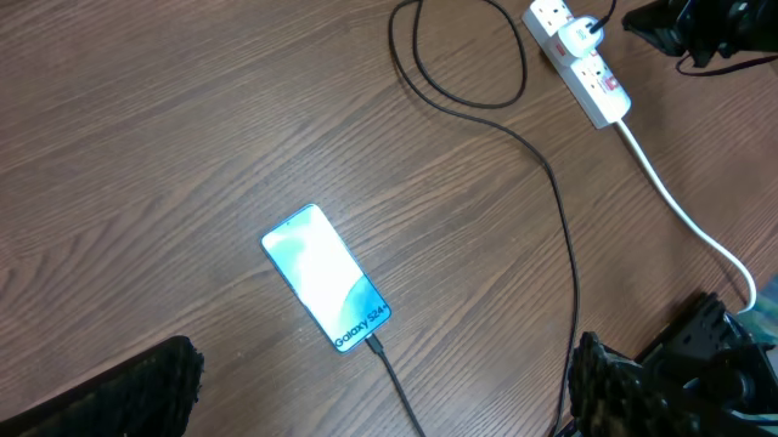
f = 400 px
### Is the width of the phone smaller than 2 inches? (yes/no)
no

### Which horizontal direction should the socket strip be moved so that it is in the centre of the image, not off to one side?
left

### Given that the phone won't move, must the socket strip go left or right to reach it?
left

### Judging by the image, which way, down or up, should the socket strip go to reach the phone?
down

